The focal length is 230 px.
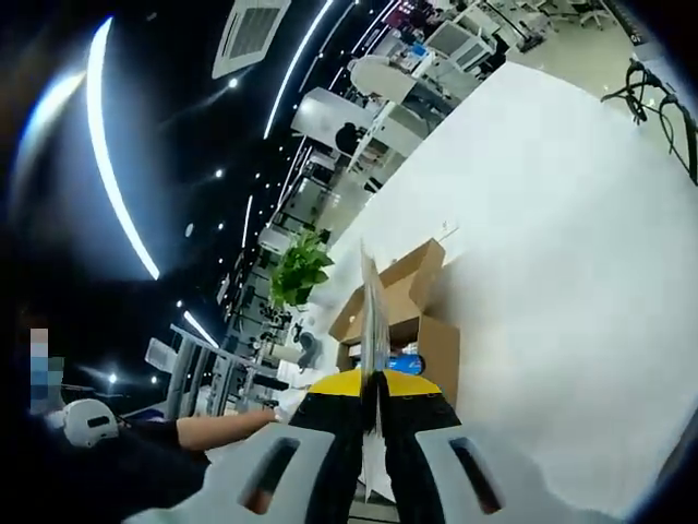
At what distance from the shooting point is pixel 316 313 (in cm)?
125.4

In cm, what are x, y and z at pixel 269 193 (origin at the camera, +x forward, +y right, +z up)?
(515.2, -241.9, 180.6)

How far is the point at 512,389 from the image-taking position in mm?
223

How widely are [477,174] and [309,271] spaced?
28.39 inches

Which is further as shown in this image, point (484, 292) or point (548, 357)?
point (484, 292)

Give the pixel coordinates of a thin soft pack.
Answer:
(372, 318)

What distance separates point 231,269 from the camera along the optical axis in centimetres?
485.4

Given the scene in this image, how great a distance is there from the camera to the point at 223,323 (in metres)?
4.666

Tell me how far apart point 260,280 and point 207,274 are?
1.492m

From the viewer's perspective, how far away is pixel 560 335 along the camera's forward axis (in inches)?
7.72

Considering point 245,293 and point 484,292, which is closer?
point 484,292

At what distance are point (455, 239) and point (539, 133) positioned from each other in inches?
12.28

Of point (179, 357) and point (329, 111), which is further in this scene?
point (329, 111)

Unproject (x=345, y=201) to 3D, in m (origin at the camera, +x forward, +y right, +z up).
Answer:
(5.294, -0.524, 1.543)

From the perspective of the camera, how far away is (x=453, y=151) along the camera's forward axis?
623mm

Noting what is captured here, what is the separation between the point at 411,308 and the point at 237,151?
159.31 inches

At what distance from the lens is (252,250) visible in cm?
509.6

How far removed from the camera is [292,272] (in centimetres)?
91.3
